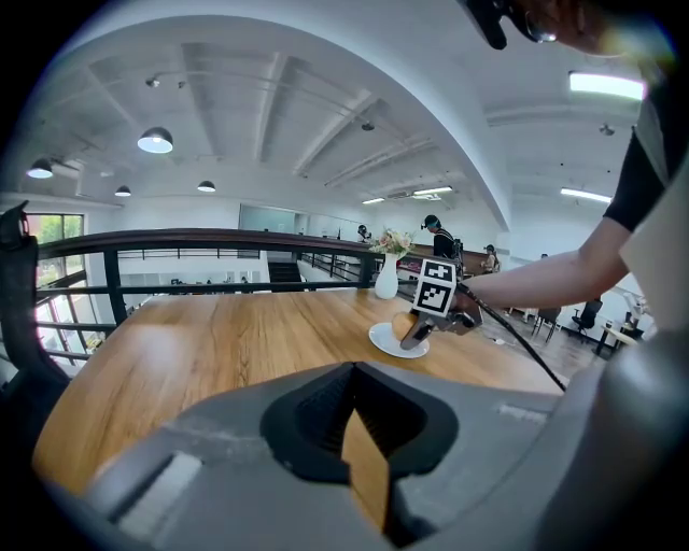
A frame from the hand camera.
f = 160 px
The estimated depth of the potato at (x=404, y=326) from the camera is 35.6 cm.
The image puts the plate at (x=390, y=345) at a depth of 35.9 cm.
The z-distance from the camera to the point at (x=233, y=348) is 27.1 cm.
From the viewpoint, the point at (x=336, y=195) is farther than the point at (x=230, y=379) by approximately 603.0 cm.
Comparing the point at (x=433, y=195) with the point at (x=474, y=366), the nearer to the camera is the point at (x=474, y=366).
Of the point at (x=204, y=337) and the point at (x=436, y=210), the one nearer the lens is the point at (x=204, y=337).
